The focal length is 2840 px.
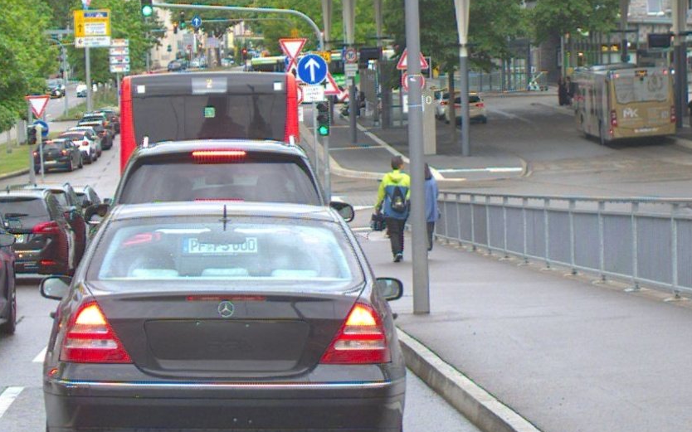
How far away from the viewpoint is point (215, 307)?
496 inches

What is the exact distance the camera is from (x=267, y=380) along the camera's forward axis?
41.4ft

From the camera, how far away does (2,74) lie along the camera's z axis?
71.4 m

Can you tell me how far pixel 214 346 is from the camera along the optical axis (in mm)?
12619

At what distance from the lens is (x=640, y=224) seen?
32234 mm

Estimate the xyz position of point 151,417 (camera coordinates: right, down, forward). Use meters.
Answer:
(-0.86, 0.89, 12.55)

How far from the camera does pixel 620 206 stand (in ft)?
110

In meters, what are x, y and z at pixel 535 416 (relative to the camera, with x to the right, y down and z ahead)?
(1.09, 1.15, 16.35)

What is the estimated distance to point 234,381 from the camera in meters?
12.6

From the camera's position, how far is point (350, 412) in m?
12.6

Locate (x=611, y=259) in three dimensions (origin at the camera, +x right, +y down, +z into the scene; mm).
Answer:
(3204, 531, 34535)

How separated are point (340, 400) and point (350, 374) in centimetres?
17

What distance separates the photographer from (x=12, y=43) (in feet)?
236
